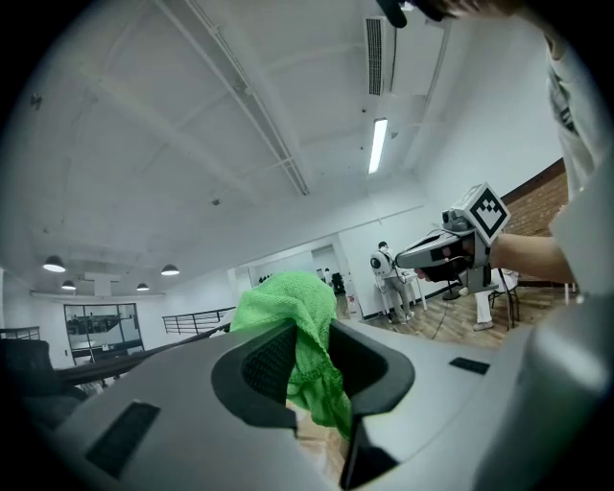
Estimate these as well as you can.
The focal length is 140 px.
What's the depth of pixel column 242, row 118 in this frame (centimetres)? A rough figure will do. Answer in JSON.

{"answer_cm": 163}

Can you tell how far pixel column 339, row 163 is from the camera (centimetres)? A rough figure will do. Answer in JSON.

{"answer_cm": 301}

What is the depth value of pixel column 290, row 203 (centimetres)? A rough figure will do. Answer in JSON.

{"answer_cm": 380}

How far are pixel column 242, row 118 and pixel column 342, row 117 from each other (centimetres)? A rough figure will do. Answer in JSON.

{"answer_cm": 159}

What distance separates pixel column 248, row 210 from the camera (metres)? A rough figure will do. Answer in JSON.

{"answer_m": 4.03}

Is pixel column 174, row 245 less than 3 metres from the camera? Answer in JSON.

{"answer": false}

